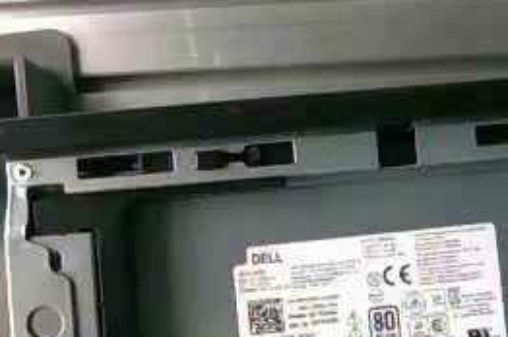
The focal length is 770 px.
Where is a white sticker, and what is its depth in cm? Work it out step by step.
Location: (384, 305)
Endpoints: (239, 321), (502, 295)
Span in the image = sqrt((502 - 239)^2 + (321 - 295)^2) = 264 px
Actual span: about 7.7 cm
Depth = focal length * actual span / span in the image = 770 * 7.7 / 264 = 22.5 cm
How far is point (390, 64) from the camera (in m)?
0.384
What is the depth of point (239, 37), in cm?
38.3
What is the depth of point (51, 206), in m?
0.211
